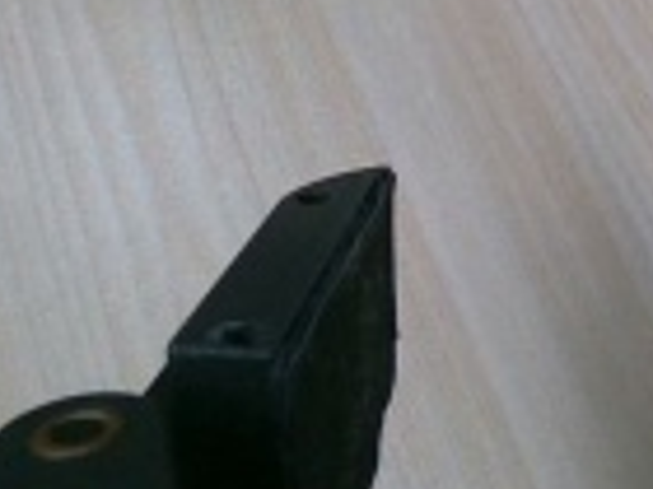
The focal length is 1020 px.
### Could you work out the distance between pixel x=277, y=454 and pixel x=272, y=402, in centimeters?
Roughly 0.4cm.

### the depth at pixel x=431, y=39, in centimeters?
It's about 17.7cm away.

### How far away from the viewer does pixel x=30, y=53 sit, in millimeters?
Roughly 200mm from the viewpoint.

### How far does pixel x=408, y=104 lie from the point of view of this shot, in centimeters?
Around 17.6cm.

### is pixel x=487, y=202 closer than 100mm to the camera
nope

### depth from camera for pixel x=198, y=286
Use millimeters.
Close to 180mm.

